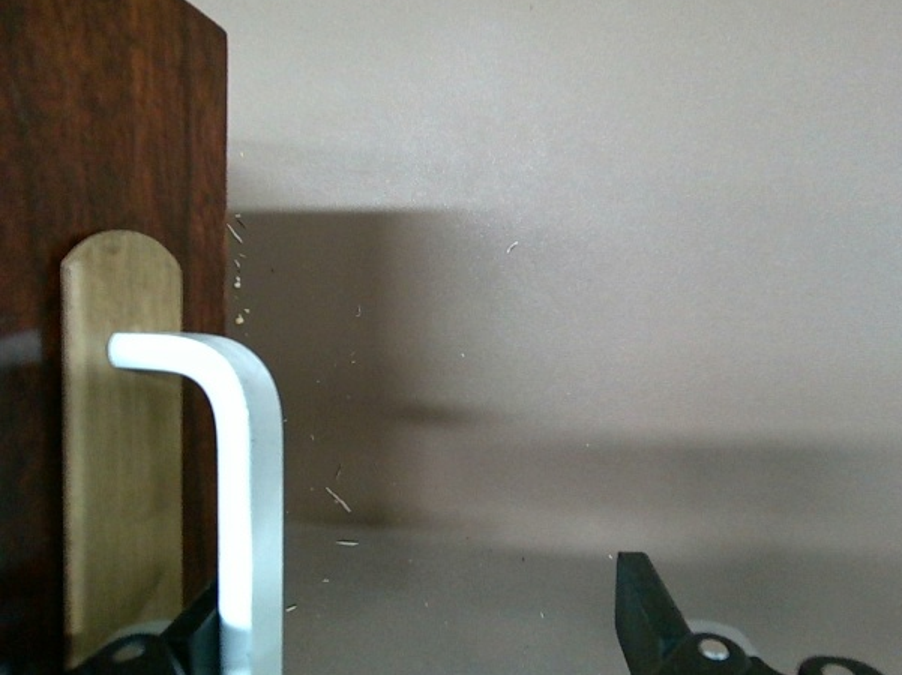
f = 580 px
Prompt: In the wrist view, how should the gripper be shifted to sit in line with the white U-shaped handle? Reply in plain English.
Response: Shift it 1.5 in to the left and 2.4 in up.

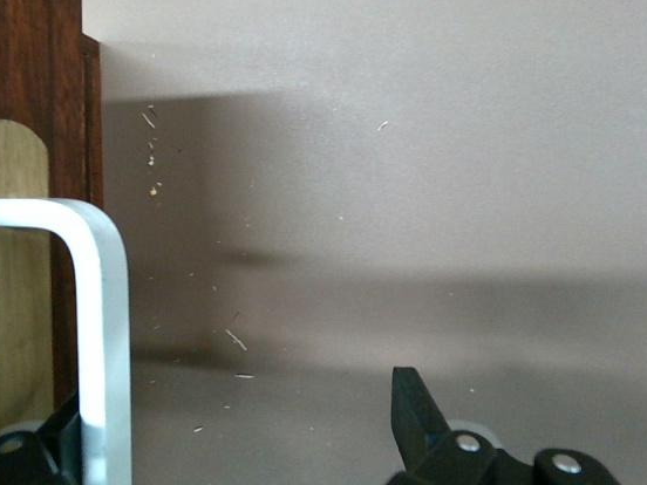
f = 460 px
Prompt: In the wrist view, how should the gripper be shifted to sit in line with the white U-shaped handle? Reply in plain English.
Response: Shift it 1.6 in to the left and 2.4 in up.

